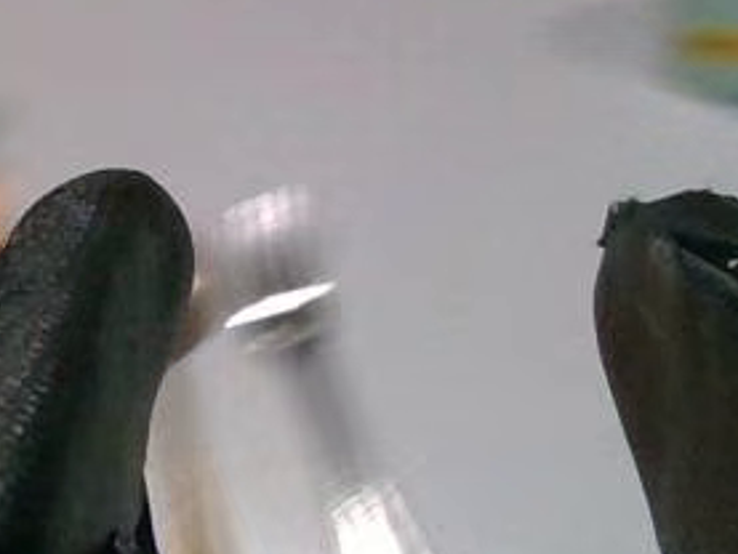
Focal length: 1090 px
Depth of the spot at <646, 171> from the viewer?
Close to 435 millimeters.

What's the distance from my viewpoint to the spot at <630, 416>?
The depth is 99 millimeters.

Depth reading at the spot at <241, 235>?
It's about 417 millimeters away.

Give me the depth of the spot at <731, 131>.
It's 452 millimeters away.

Say the depth of the spot at <163, 336>.
Close to 89 millimeters.

The spot at <347, 304> or the spot at <129, 201>, which one's closer?
The spot at <129, 201>.

